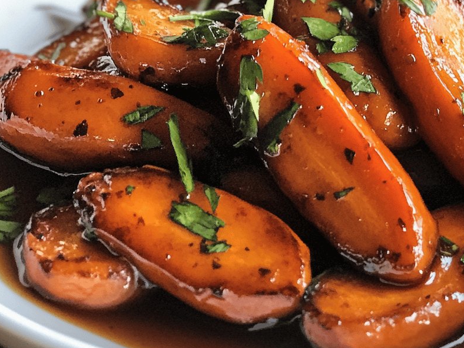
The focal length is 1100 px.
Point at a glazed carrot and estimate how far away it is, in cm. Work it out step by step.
Location: (324, 153)
Opposite edges: (232, 34), (421, 277)
Apparent span = sqrt((421 - 232)^2 + (277 - 34)^2) = 308 px
Actual span ≈ 6.2 cm
Distance = focal length * actual span / apparent span = 1100 * 6.2 / 308 = 22.1 cm
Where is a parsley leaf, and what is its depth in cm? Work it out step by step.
Location: (354, 78)
Opposite edges: (330, 62), (375, 93)
Apparent span = sqrt((375 - 330)^2 + (93 - 62)^2) = 55 px
Actual span ≈ 1.2 cm
Distance = focal length * actual span / apparent span = 1100 * 1.2 / 55 = 24.0 cm
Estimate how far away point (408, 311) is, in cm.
21.8
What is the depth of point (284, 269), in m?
0.22
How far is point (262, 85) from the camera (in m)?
0.22
